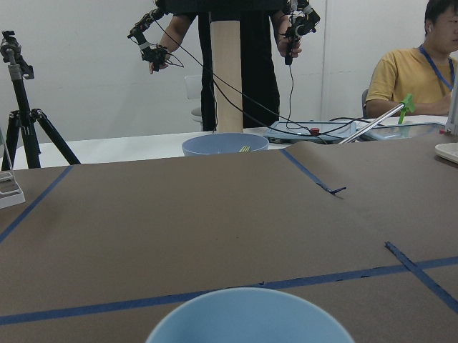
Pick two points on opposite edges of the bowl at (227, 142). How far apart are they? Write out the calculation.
True size ~ 19.9 cm
Opposite edges: (181, 146), (267, 139)
Size in the image = sqrt((267 - 181)**2 + (146 - 139)**2) = 86 px
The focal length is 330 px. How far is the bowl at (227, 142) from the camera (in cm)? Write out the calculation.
Depth = focal length * true size / size in the image = 330 * 19.9 / 86 = 76.4 cm
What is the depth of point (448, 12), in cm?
143.4
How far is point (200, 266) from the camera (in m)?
0.307
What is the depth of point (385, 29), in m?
2.490
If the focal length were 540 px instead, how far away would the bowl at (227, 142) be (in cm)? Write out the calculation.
Depth = focal length * true size / size in the image = 540 * 19.9 / 86 = 125.0 cm
